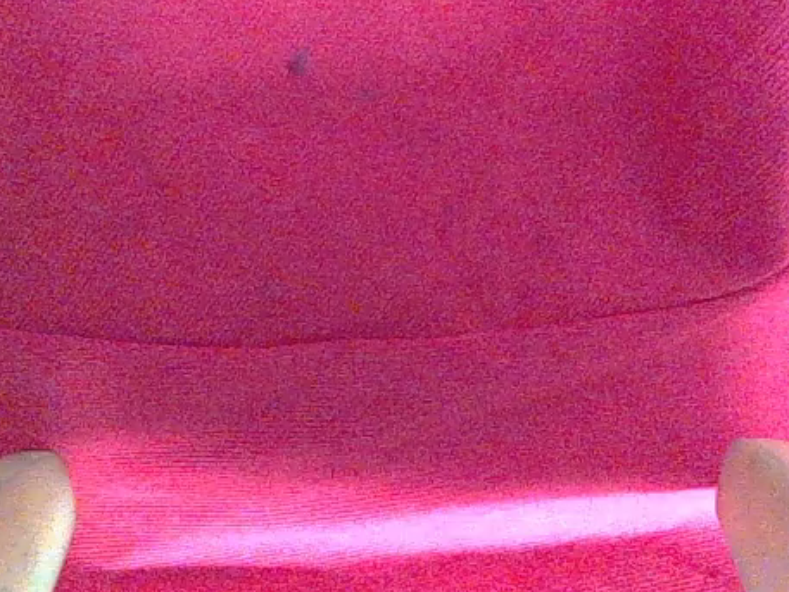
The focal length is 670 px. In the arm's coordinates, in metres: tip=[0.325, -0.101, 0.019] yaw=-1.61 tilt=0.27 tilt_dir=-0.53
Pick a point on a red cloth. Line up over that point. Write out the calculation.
Red cloth: at (375, 183)
Spot straight below the gripper: (387, 456)
Gap right in the picture ≈ -0.001 m
Gap up in the picture ≈ 0.040 m
Picture right, in the arm's axes = (cos(yaw), sin(yaw)) = (cos(-1.61), sin(-1.61)) = (-0.039, -0.999)
Picture up, in the arm's axes = (-sin(yaw), cos(yaw)) = (0.999, -0.039)
Move = gap right × picture right + gap up × picture up = -0.001 × (-0.039, -0.999) + 0.040 × (0.999, -0.039) = (0.040, -0.001) m
Target = tip + move = (0.325, -0.101) + (0.040, -0.001) = (0.365, -0.102) m
Length of the move = √(0.040² + (-0.001)²) = 0.040 m
Lined up before moving (within 0.02 m)? 0.040 ≥ 0.02, so no
